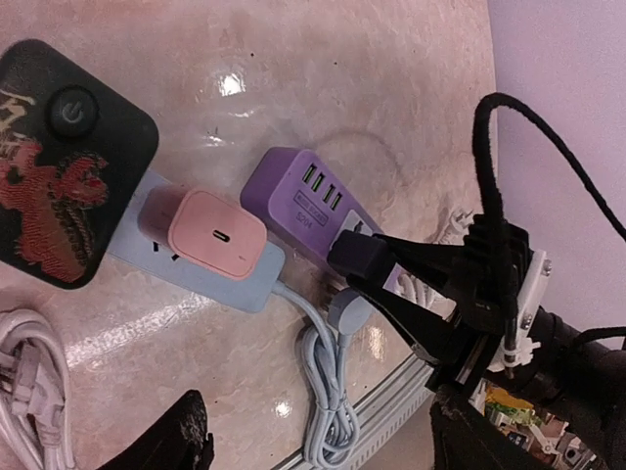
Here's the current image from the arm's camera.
Query: If a vertical line is drawn on the image halfway between the pink plug at (203, 233) and the black cube at (64, 162), is the black cube at (64, 162) to its left or right?
[A] left
[B] right
Result: A
Query: If a tool must reach the pink plug at (203, 233) from the side facing the black cube at (64, 162), is that right or left, from the camera's view?
[A] right
[B] left
Result: B
Query: If the arm drove the camera straight at either of the black cube at (64, 162) or the pink plug at (203, 233) at the same speed, which would leave less time to stop before impact?
[A] the black cube
[B] the pink plug
Result: A
